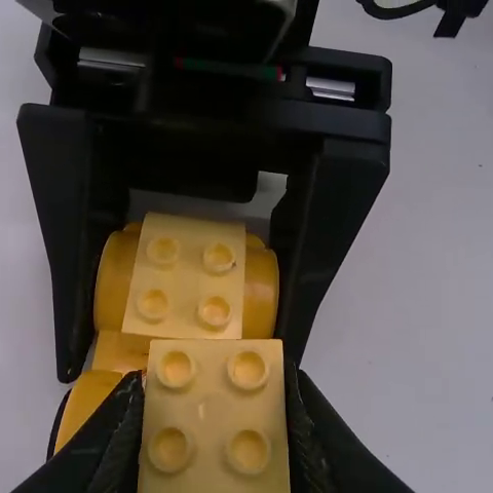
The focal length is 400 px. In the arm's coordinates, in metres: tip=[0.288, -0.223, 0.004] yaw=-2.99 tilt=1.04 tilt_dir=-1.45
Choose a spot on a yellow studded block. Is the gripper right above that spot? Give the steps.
Yellow studded block: pixel (216, 416)
Spot straight below the gripper: (205, 395)
Gap right in the image ≈ 0.001 m
Gap up in the image ≈ -0.005 m
Image right, in the arm's axes = (cos(yaw), sin(yaw)) = (cos(-2.99), sin(-2.99)) = (-0.989, -0.151)
Image up, in the arm's axes = (-sin(yaw), cos(yaw)) = (0.151, -0.989)
Move = gap right * image right + gap up * image up = 0.001 * (-0.989, -0.151) + (-0.005) * (0.151, -0.989) = (-0.002, 0.005) m
New position = tip + move = (0.288, -0.223) + (-0.002, 0.005) = (0.286, -0.218) m
Length of the move = sqrt((-0.002)^2 + 0.005^2) = 0.005 m
Lined up (within 0.02 m)? 0.005 < 0.02, so yes
